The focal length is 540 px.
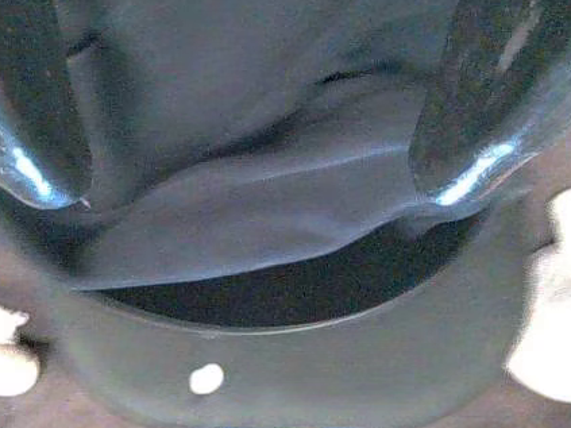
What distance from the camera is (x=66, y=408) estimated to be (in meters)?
0.632

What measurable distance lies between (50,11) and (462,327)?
0.939 feet

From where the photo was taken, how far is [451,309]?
313 mm

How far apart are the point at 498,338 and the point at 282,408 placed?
0.433 feet

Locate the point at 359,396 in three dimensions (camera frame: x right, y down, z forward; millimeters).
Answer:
(44, 108, 319)

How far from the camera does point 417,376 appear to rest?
0.316 m

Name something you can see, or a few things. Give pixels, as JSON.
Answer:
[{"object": "navy cloth", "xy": [242, 47]}]

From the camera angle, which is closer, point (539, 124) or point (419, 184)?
point (539, 124)

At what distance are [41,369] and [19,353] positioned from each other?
0.115 ft

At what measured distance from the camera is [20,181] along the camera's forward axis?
0.264 ft

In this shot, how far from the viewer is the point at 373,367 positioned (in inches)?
12.49

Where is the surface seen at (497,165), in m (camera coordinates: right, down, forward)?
(0.032, -0.007, 0.083)

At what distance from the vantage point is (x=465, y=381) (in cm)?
31.4

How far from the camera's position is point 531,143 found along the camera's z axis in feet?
0.253

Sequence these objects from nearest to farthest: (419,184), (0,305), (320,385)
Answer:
(419,184) → (320,385) → (0,305)

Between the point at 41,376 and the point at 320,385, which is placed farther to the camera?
the point at 41,376

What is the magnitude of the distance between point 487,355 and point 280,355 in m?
0.119

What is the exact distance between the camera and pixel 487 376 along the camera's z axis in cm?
31.4
